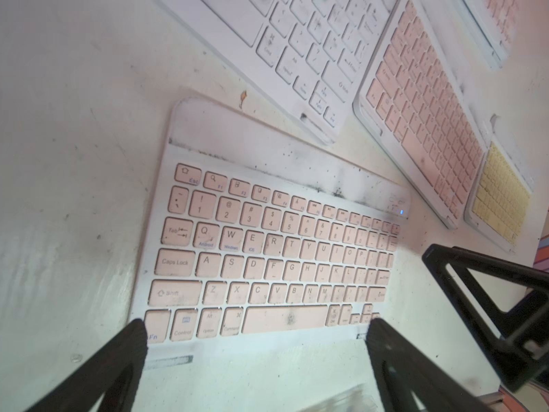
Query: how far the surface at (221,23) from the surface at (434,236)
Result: Around 32.2 centimetres.
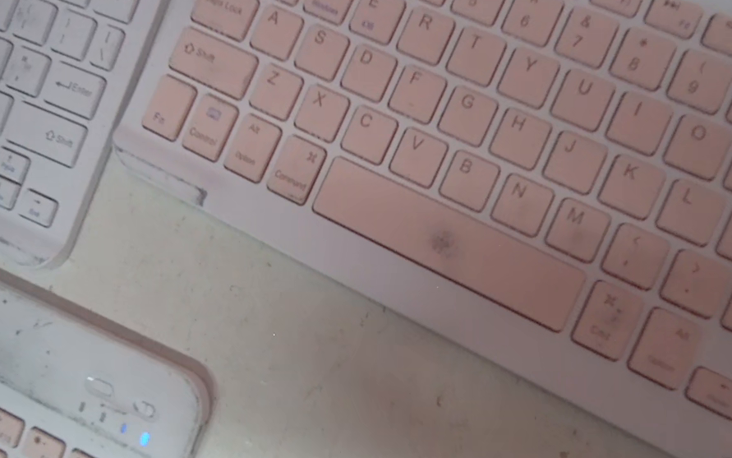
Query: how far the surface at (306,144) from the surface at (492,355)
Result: Around 8.7 centimetres.
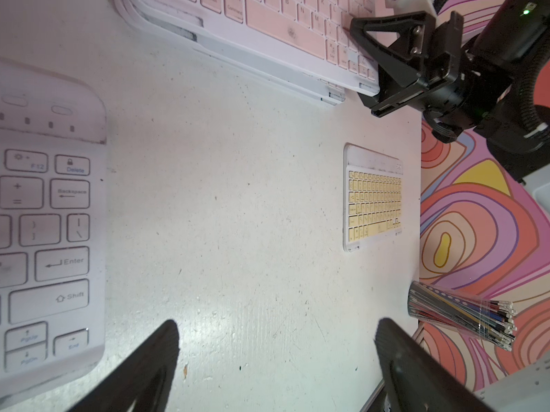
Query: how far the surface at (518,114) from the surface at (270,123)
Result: Around 25.7 centimetres.
